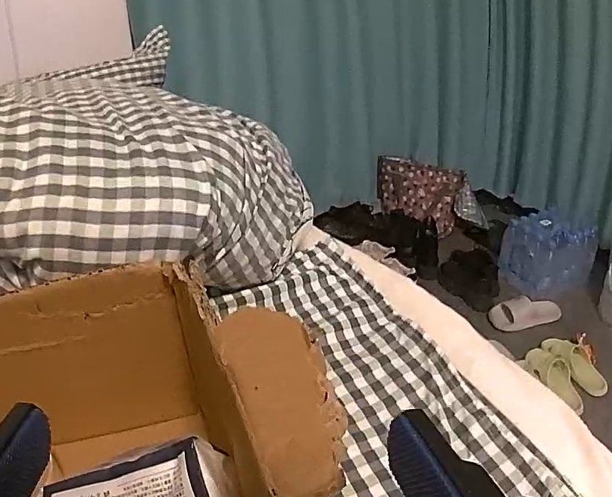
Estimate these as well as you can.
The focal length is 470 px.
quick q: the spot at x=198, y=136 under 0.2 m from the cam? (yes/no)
no

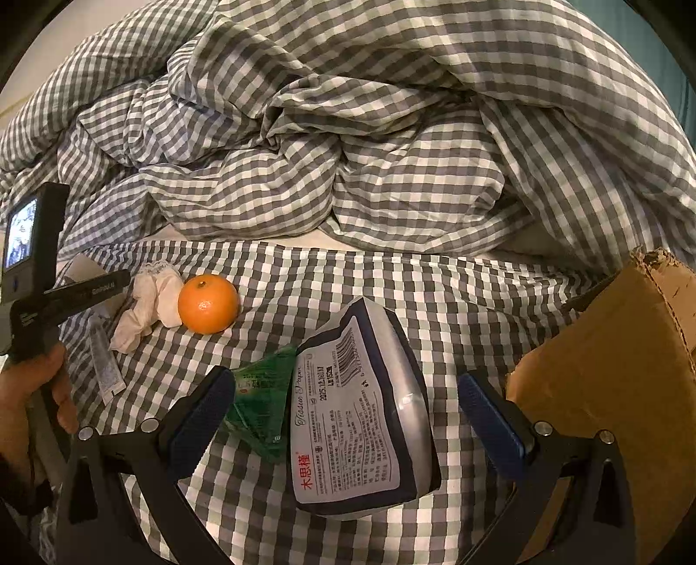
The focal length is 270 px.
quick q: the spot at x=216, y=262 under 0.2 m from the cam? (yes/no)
no

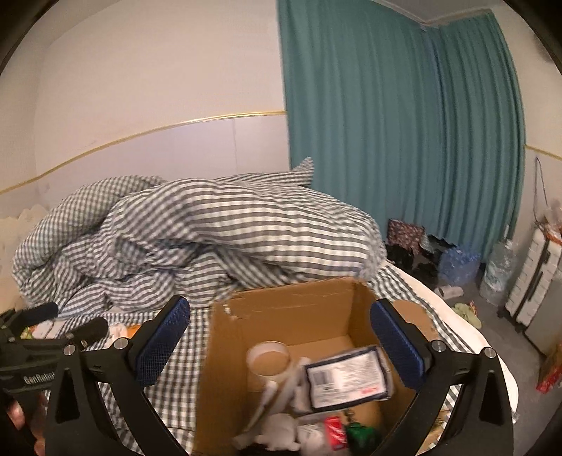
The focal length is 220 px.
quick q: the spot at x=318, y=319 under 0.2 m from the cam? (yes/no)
no

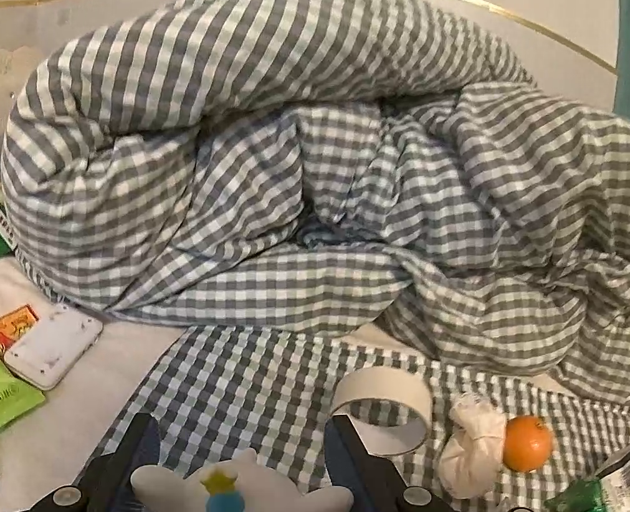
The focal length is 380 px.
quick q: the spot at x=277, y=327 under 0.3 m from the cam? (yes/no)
no

